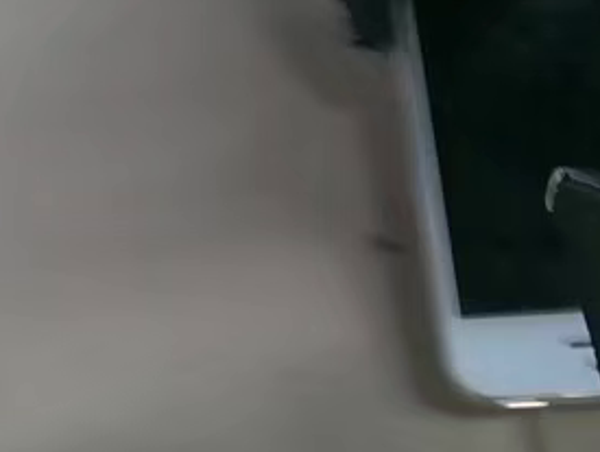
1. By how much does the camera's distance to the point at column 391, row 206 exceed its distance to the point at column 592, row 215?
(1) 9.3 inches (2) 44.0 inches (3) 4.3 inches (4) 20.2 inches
3
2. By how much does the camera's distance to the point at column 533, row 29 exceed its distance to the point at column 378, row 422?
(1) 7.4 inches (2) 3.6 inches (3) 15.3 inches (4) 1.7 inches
4
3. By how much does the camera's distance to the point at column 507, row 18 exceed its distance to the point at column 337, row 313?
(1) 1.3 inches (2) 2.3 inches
1
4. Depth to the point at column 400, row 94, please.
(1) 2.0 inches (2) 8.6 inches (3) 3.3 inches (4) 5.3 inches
2
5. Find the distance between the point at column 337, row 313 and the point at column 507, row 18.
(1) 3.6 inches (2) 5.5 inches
1
